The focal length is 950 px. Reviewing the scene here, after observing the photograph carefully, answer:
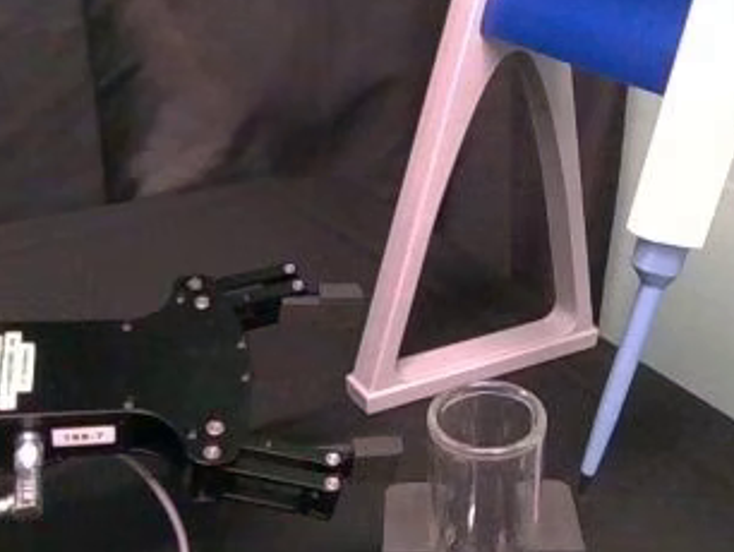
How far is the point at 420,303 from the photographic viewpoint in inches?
25.16

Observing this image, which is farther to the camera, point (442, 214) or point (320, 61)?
point (442, 214)

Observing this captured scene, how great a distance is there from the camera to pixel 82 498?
0.452 m

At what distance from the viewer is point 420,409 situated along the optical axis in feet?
1.727

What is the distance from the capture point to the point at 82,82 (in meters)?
0.726

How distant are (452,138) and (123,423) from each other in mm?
227

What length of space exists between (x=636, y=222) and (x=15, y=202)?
1.817 ft

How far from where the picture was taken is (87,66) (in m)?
0.724

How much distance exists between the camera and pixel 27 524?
0.437 m

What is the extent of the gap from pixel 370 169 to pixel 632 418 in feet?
1.351

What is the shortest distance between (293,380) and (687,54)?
30.9cm

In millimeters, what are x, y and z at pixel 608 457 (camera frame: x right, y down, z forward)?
(125, 93, 490)

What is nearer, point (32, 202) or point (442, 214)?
point (32, 202)

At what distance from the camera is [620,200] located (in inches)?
36.46

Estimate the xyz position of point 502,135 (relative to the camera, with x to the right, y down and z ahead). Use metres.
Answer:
(0.132, -0.137, 0.905)

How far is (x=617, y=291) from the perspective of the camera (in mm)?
966

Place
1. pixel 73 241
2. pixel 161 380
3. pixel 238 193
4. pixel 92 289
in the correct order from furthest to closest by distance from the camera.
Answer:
pixel 238 193
pixel 73 241
pixel 92 289
pixel 161 380
